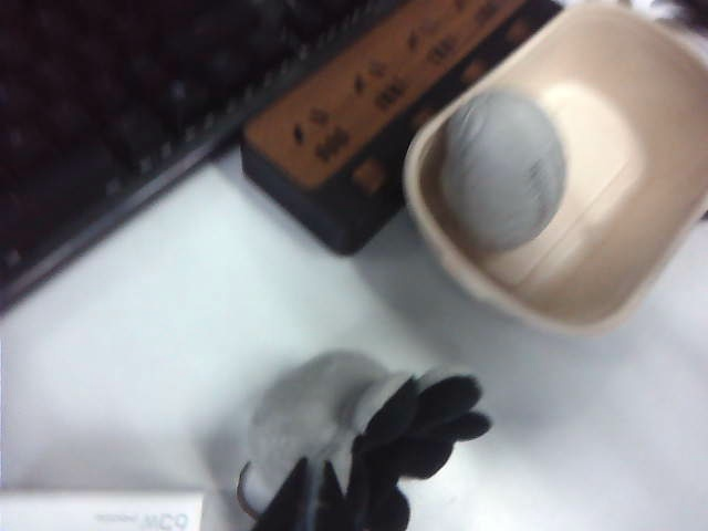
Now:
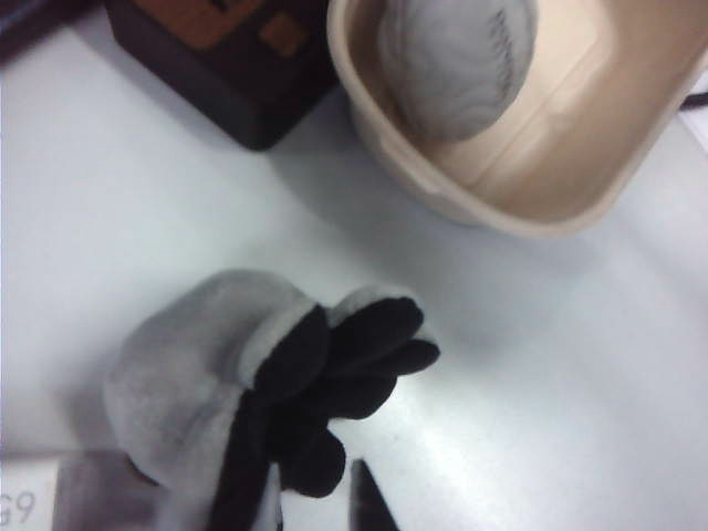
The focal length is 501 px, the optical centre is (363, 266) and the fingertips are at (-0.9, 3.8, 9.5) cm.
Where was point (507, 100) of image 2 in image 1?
[545, 221]
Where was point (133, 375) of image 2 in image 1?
[273, 421]
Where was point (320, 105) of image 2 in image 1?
[394, 219]
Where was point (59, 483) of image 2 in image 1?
[202, 510]
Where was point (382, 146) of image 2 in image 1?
[442, 261]
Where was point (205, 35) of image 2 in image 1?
[311, 179]
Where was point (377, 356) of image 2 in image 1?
[445, 422]
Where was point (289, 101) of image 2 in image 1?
[372, 221]
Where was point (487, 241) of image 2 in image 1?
[530, 336]
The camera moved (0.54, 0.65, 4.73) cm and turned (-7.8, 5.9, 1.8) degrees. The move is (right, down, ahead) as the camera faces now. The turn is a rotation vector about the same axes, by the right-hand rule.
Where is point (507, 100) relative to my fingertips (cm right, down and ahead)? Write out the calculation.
Match in image 1: (545, 221)
Lens distortion: small
Without the rotation = (545, 221) rotated by (7.8, -5.9, -1.8) degrees = (489, 149)
Parallax in y = 149 - 100 = 49 px
Pixels from centre = 149 - 266 = -117 px
Depth = (focal length · move down - pixels from centre · move ahead) / parallax = (501 · 0.65 - (-117) · 4.73) / 49 = (325.65 - (-553.41)) / 49 = 879.06 / 49 = 17.9 cm
Right of the camera = (x - centre x) · depth / focal length = (507 - 363) · 17.9 / 501 = 5.1 cm
Down from the camera = (y - centre y) · depth / focal length = (100 - 266) · 17.9 / 501 = -5.9 cm
From the fingertips = (right, down, depth) - fingertips = (5.1, -5.9, 17.9) - (-0.9, 3.8, 9.5) = (6.0, -9.7, 8.4) cm
If I closed now, would that point be between the fingertips? no
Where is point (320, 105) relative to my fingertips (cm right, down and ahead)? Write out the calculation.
Match in image 1: (394, 219)
Lens distortion: small
Without the rotation = (394, 219) rotated by (7.8, -5.9, -1.8) degrees = (340, 149)
Parallax in y = 149 - 105 = 44 px
Pixels from centre = 149 - 266 = -117 px
Depth = (focal length · move down - pixels from centre · move ahead) / parallax = (501 · 0.65 - (-117) · 4.73) / 44 = (325.65 - (-553.41)) / 44 = 879.06 / 44 = 20.0 cm
Right of the camera = (x - centre x) · depth / focal length = (320 - 363) · 20.0 / 501 = -1.7 cm
Down from the camera = (y - centre y) · depth / focal length = (105 - 266) · 20.0 / 501 = -6.4 cm
From the fingertips = (right, down, depth) - fingertips = (-1.7, -6.4, 20.0) - (-0.9, 3.8, 9.5) = (-0.8, -10.2, 10.5) cm
If I closed now, would that point be between the fingertips? no
